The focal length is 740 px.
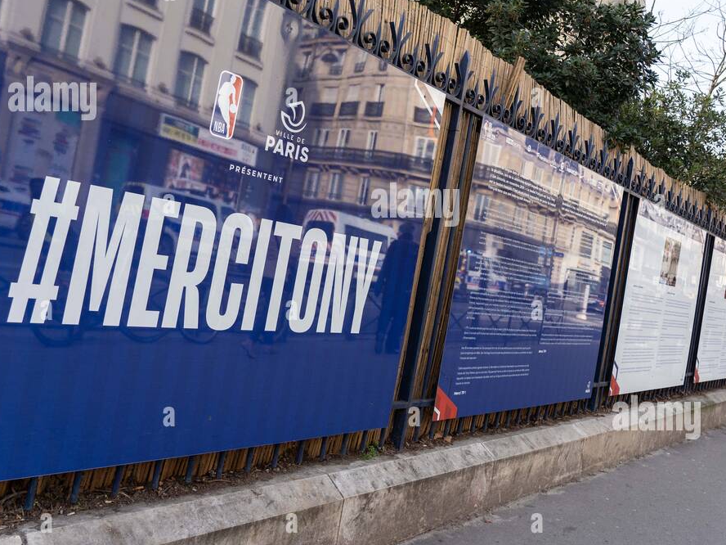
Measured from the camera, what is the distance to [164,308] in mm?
3106

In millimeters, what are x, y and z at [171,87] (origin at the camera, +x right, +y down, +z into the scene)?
(-752, -727, 2929)

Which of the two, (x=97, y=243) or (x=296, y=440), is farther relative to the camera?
(x=296, y=440)

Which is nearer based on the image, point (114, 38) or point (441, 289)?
point (114, 38)

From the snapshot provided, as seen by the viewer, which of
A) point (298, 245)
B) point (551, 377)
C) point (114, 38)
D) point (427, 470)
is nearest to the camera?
point (114, 38)

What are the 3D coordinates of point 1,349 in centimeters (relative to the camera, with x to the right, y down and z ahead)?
(-123, 26, 262)

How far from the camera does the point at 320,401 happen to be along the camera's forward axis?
394 cm

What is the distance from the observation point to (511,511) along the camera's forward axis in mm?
5049

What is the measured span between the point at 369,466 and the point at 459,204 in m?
1.76

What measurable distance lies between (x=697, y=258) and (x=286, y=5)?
760cm

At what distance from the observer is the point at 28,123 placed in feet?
8.30

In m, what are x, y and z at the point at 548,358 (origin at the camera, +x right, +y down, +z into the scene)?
(1.53, 0.71, 6.02)

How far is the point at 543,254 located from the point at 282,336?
9.13 ft

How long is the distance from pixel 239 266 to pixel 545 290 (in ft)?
10.5

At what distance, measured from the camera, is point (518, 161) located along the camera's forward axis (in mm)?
5210

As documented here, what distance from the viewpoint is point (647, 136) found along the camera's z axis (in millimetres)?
8987

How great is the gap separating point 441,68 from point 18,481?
10.4ft

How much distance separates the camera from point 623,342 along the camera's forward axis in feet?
24.1

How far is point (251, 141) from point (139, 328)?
3.03 feet

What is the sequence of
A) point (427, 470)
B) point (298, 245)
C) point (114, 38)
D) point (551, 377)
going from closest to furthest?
point (114, 38) → point (298, 245) → point (427, 470) → point (551, 377)

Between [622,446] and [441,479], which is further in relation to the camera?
[622,446]

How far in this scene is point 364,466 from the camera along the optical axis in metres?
4.15

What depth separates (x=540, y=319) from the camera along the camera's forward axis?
228 inches
